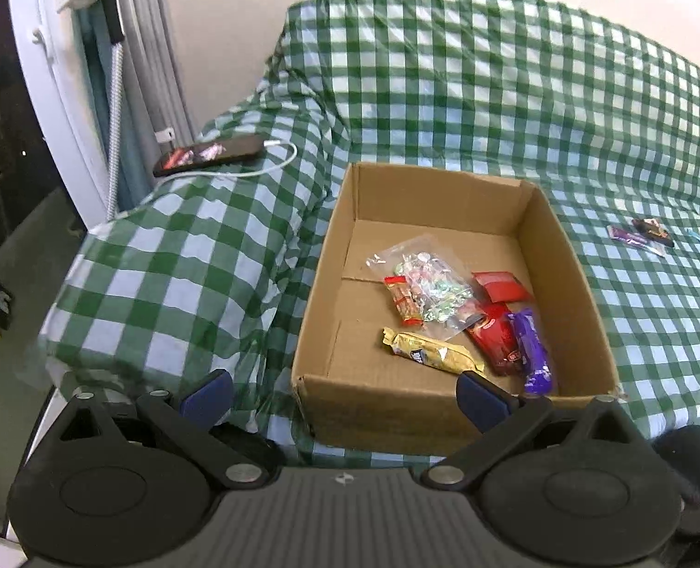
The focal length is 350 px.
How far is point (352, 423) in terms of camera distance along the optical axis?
27.1 centimetres

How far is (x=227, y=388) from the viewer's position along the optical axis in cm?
12.8

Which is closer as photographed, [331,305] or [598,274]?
[331,305]

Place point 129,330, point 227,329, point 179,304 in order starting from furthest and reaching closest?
point 227,329
point 179,304
point 129,330

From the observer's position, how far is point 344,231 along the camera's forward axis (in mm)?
435

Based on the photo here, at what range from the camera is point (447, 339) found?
0.372 m

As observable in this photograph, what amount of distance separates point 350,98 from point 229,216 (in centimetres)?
44.2

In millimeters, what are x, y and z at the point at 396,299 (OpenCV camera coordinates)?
(54, 18, 391)

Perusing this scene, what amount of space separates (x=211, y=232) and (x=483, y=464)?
331 millimetres

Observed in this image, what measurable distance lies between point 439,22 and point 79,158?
99.1 cm

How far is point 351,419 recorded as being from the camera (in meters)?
0.264

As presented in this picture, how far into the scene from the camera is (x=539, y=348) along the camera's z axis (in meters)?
0.312

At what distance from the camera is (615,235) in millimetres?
524

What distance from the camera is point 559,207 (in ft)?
1.939

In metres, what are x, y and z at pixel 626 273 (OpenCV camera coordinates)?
(0.489, -0.021, 0.463)

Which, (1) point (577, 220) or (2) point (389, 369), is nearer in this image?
(2) point (389, 369)

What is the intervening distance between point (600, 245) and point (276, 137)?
597 mm

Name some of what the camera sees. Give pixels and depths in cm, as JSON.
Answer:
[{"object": "purple bar", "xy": [532, 351], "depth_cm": 31.4}, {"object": "red bar", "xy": [495, 339], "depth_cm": 36.0}, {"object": "flat red packet", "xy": [502, 286], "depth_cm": 39.9}, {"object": "gold bar", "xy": [430, 355], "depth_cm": 33.7}, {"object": "phone", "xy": [208, 154], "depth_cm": 41.3}, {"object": "open cardboard box", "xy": [322, 280], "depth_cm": 32.5}]
